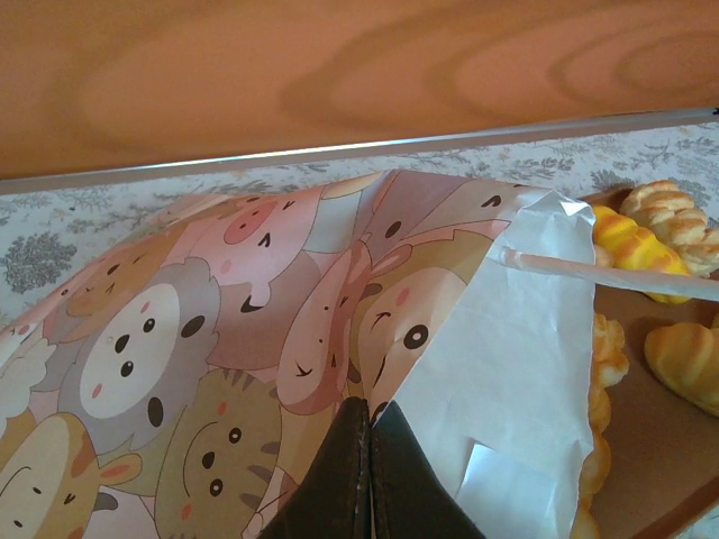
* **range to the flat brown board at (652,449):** 334 millimeters
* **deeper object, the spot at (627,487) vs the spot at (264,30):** The spot at (264,30)
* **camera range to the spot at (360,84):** 478 millimeters
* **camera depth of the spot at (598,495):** 310 millimeters
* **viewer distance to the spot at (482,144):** 542 millimeters
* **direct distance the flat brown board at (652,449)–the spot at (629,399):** 39 millimeters
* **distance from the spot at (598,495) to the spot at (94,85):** 538 millimeters
